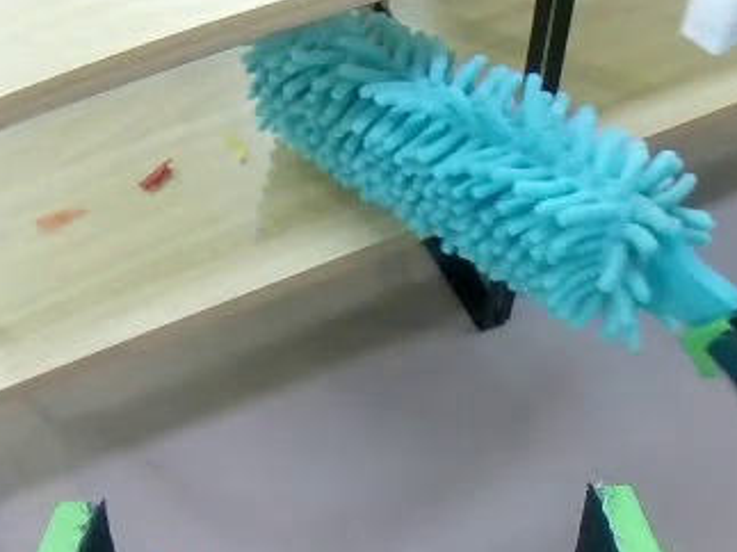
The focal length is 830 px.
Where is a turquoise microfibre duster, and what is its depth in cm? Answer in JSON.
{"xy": [560, 204], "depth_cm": 33.4}
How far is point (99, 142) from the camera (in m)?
0.523
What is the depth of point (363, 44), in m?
0.397
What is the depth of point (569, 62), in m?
0.537
